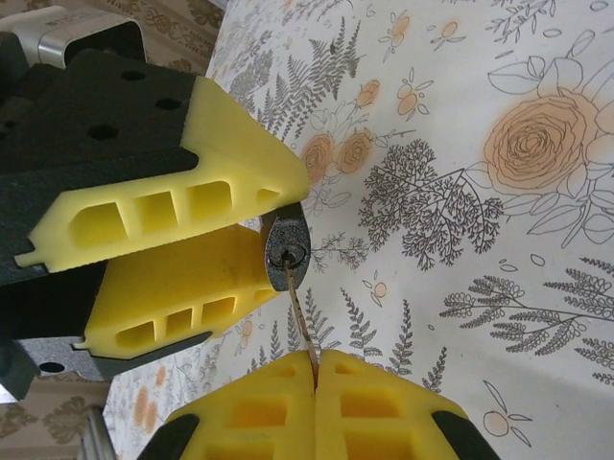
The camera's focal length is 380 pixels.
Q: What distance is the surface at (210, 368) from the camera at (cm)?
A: ~29.9 centimeters
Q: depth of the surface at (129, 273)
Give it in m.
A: ~0.109 meters
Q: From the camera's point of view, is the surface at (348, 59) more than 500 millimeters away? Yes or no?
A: No
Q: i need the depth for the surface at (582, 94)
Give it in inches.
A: ~5.3 inches
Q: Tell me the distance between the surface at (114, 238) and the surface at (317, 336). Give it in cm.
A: ~14.9 centimeters
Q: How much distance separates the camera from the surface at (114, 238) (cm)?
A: ~8.1 centimeters
